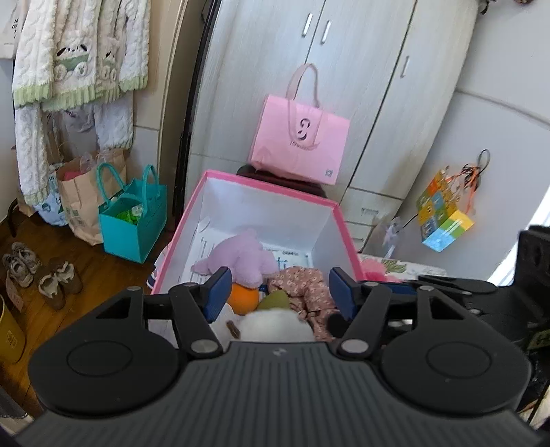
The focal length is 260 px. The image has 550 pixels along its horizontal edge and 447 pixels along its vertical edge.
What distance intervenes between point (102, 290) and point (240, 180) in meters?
0.93

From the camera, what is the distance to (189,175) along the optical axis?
1.03 metres

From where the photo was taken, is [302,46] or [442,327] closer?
[442,327]

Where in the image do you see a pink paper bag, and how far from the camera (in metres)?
[299,141], 0.869 metres

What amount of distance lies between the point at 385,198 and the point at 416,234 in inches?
9.37

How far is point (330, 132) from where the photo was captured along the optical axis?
0.88 metres

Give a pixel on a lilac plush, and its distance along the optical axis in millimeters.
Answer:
(244, 254), 300 millimeters

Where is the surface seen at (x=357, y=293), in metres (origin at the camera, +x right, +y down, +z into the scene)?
(0.035, 0.036, 0.105)

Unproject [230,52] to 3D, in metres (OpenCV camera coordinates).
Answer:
(-0.166, -0.565, 0.770)

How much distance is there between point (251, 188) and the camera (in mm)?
370

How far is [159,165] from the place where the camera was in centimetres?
110.4

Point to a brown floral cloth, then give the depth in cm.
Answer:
(306, 289), 30.6 cm

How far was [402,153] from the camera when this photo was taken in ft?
3.47

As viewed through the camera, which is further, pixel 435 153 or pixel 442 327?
pixel 435 153

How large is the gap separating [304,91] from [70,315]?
128.4cm

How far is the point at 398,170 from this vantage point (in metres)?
1.11

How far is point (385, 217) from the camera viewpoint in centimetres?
125.6

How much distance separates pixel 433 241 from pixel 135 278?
122.6cm

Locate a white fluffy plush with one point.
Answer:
(275, 325)

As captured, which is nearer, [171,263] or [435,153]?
[171,263]

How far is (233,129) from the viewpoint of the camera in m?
0.94
